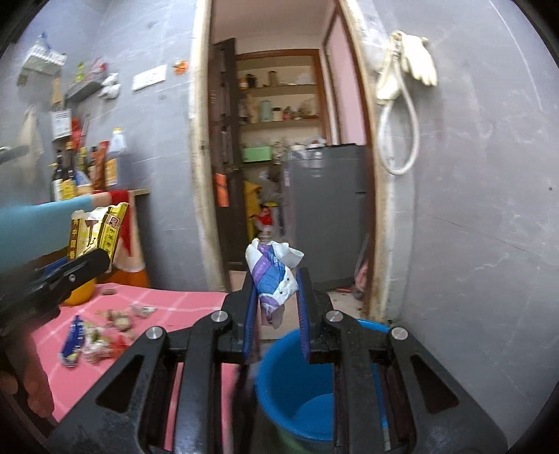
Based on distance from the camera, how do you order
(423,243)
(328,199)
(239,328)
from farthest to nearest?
(328,199) > (423,243) > (239,328)

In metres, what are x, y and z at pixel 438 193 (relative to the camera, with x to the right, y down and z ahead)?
(0.542, -0.093, 0.557)

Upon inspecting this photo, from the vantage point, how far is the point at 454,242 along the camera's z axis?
1.597ft

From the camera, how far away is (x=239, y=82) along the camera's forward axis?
1777 mm

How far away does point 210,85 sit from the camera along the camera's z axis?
2.494ft

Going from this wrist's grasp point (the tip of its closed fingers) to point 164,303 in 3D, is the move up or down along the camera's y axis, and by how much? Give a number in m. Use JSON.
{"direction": "down", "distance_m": 0.133}

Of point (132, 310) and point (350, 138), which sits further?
point (350, 138)

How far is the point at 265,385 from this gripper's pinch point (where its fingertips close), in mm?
260

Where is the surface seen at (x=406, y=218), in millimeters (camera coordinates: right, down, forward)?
(520, -16, 743)

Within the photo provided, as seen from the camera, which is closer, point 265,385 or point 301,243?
point 265,385

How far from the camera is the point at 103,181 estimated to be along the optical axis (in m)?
0.612

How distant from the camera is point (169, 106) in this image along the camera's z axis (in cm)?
68.3

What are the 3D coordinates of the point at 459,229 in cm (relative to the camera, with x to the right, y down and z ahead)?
(54.7, 2.3, 46.1)

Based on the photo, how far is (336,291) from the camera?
123.7 centimetres

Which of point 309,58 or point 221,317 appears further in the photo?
point 309,58

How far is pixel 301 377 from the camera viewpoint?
0.388 meters

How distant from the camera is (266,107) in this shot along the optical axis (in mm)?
1858

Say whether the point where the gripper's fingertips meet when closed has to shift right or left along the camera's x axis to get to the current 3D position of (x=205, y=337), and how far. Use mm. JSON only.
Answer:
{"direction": "left", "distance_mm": 26}

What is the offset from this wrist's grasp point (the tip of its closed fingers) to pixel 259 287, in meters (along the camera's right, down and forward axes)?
(-0.009, -0.005, -0.030)

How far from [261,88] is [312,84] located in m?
0.497

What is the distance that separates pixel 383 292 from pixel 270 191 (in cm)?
118.2

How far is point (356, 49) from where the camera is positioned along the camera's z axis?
66.2 centimetres

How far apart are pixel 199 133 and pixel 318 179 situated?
645 mm

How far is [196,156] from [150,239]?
15.56 inches

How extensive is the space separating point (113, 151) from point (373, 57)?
3.310ft

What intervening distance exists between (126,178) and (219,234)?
17.17 inches

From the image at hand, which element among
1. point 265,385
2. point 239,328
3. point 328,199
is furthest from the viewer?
point 328,199
